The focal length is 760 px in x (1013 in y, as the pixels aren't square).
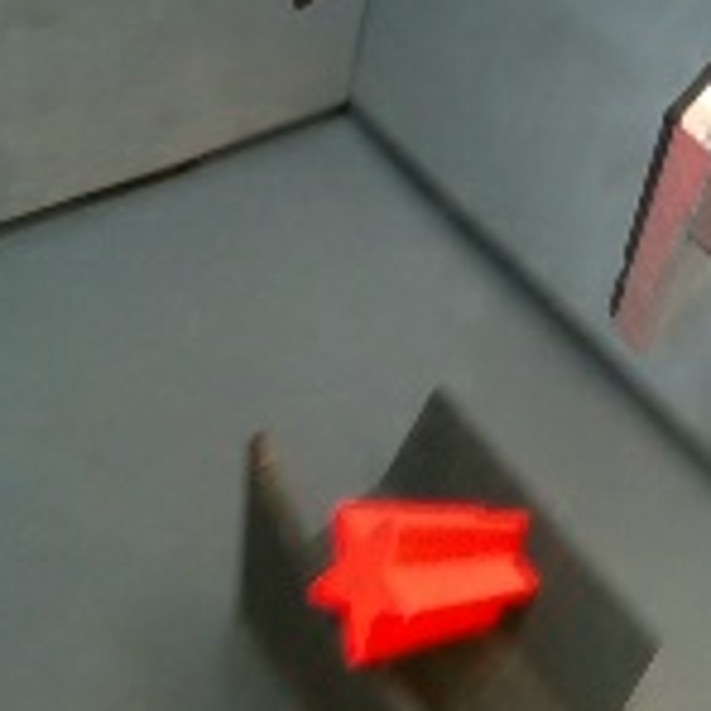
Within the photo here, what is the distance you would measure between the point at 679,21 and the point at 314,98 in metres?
0.235

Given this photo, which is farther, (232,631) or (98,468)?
(98,468)

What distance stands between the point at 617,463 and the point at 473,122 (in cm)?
19.0

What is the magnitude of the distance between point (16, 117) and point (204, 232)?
0.105m

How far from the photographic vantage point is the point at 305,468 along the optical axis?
0.348m

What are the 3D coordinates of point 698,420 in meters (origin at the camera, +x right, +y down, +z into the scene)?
(0.179, 0.026, 0.382)

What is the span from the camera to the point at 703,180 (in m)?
0.099

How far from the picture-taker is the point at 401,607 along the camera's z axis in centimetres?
21.8

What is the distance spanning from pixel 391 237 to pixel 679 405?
179 mm

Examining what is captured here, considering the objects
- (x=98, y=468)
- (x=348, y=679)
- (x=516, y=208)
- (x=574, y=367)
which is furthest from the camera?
(x=516, y=208)

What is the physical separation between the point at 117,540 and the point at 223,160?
215mm

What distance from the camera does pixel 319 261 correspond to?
0.432 m

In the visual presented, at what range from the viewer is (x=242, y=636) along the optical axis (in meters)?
0.299

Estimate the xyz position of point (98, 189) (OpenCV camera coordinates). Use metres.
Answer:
(-0.141, -0.069, 0.423)

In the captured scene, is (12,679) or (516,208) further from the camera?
(516,208)

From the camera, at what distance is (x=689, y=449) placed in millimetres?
389

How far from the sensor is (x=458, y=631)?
259mm

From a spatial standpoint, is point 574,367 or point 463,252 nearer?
point 574,367

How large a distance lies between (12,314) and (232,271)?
108 millimetres

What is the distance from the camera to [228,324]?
0.392 meters

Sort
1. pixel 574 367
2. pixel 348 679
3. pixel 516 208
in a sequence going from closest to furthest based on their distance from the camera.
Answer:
1. pixel 348 679
2. pixel 574 367
3. pixel 516 208

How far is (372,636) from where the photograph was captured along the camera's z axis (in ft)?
0.737

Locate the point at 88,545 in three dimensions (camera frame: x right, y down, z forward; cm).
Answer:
(-10.4, 5.5, 31.1)
